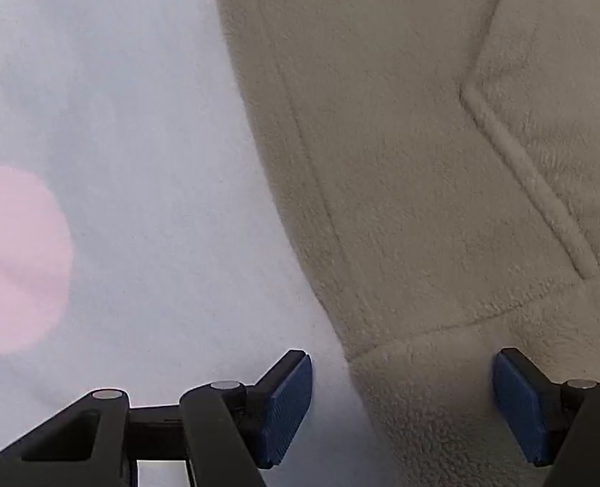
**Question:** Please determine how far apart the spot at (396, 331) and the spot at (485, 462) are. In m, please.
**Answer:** around 0.048 m

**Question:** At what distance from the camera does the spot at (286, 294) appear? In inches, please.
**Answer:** around 6.4 in

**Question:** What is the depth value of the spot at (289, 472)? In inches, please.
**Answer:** around 6.2 in

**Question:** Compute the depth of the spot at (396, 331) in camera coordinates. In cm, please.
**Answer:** around 15.2 cm

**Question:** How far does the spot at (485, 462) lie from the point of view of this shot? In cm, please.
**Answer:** around 14.3 cm

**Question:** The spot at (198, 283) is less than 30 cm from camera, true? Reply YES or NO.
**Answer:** YES

